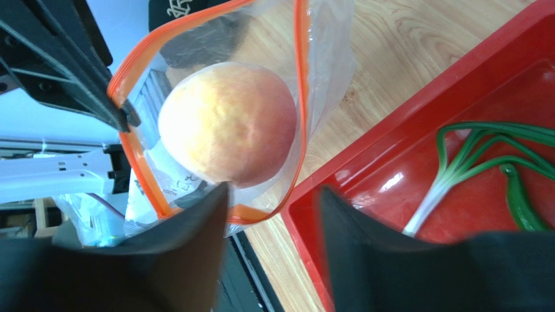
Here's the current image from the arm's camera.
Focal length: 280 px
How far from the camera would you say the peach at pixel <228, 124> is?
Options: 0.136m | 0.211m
0.136m

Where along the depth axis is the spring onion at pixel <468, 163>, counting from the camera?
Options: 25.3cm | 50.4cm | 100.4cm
25.3cm

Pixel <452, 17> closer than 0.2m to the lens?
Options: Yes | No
No

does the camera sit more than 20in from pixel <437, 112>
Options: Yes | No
No

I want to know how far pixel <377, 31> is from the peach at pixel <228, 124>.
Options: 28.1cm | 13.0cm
28.1cm

